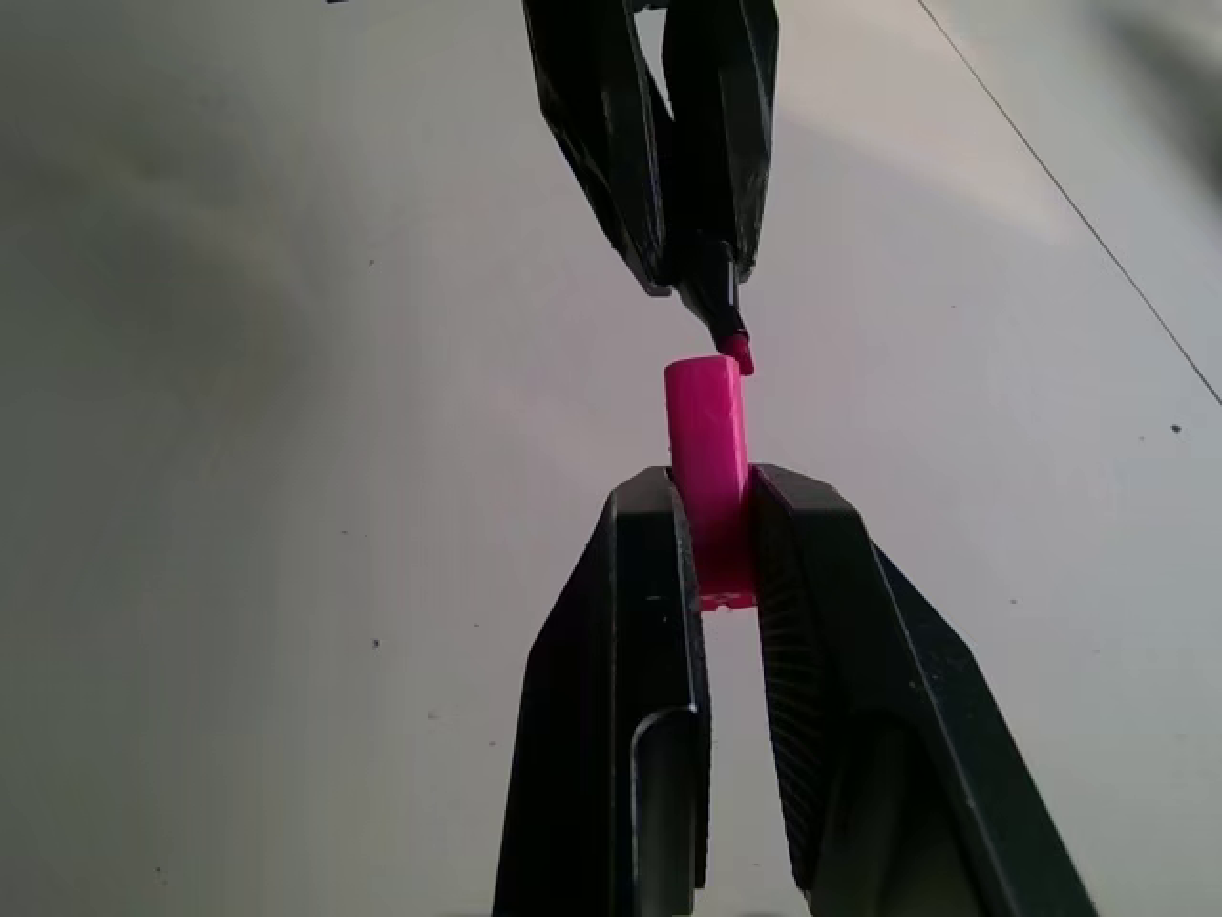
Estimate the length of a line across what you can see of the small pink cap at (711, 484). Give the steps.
Actual size ≈ 3.3 cm
Edge pixels: (701, 357), (722, 605)
Size in the image = √((722 - 701)² + (605 - 357)²) = 249 px
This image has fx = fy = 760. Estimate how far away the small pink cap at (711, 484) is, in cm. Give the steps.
Distance from the camera = focal length · actual size / size in the image = 760 · 3.3 / 249 = 10.1 cm
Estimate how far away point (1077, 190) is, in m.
0.31
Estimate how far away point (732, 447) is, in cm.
9.8
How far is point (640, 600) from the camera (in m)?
0.07
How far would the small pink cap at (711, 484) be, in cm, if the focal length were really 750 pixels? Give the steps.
Distance from the camera = focal length · actual size / size in the image = 750 · 3.3 / 249 = 9.9 cm
